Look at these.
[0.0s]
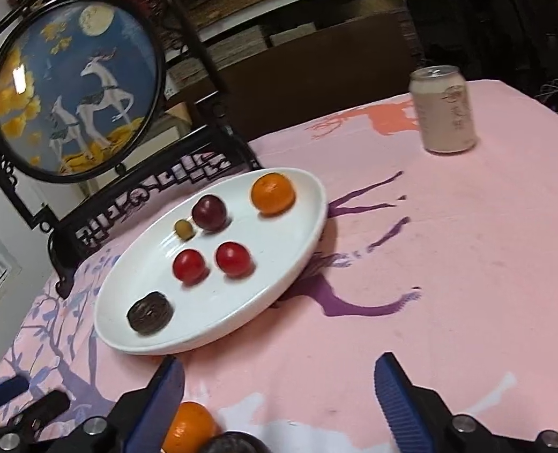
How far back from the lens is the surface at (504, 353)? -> Measured from the camera, the surface at (504, 353) is 13.8 centimeters away.
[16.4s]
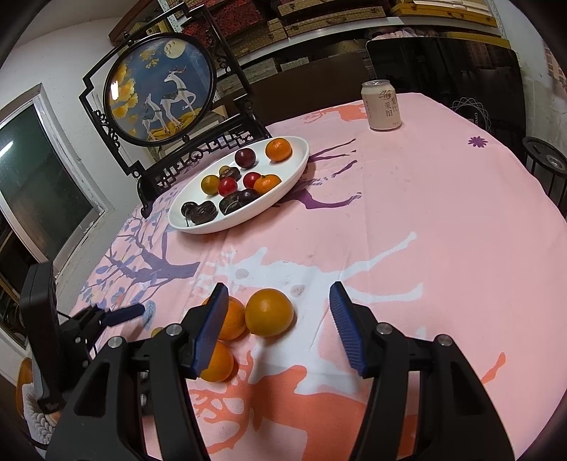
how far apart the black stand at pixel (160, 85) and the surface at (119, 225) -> The actual distance between the black stand at pixel (160, 85) and the surface at (119, 225) is close to 112.9 centimeters.
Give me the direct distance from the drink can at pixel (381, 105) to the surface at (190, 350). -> The drink can at pixel (381, 105) and the surface at (190, 350) are 40.7 centimeters apart.
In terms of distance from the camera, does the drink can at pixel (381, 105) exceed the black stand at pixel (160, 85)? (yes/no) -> no
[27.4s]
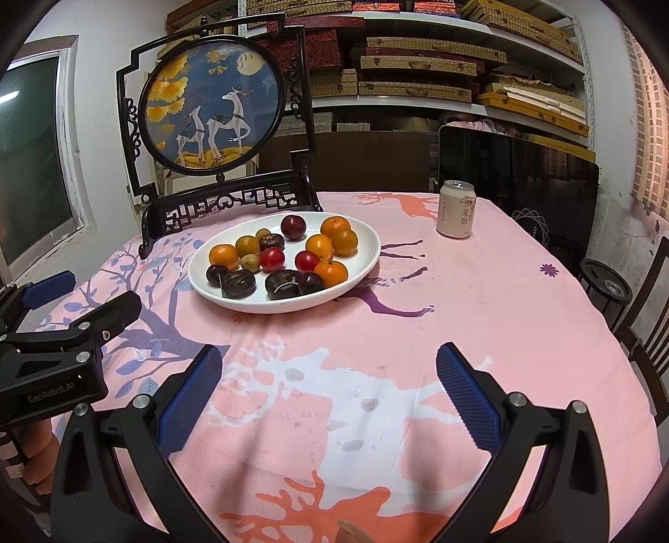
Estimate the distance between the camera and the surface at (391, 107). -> From the lens, the surface at (391, 107) is about 103.5 centimeters away.
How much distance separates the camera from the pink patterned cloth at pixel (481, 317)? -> The camera is separated from the pink patterned cloth at pixel (481, 317) by 23.8 centimeters.
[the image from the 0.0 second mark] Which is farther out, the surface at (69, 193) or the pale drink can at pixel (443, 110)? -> Out of the surface at (69, 193) and the pale drink can at pixel (443, 110), the one further from the camera is the surface at (69, 193).
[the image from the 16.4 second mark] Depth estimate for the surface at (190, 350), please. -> The range from the camera to the surface at (190, 350) is 6.8 centimeters.
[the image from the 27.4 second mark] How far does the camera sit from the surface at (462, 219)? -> From the lens, the surface at (462, 219) is about 37.9 centimeters away.
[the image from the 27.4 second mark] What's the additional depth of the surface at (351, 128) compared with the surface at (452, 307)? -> The depth of the surface at (351, 128) minus the depth of the surface at (452, 307) comes out to 82.8 centimeters.
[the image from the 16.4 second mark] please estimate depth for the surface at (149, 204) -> The depth of the surface at (149, 204) is 52.7 centimeters.
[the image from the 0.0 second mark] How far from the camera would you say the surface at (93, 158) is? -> The surface at (93, 158) lies at roughly 45.2 centimeters from the camera.
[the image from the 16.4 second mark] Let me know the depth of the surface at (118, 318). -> The scene depth at the surface at (118, 318) is 18.4 centimeters.
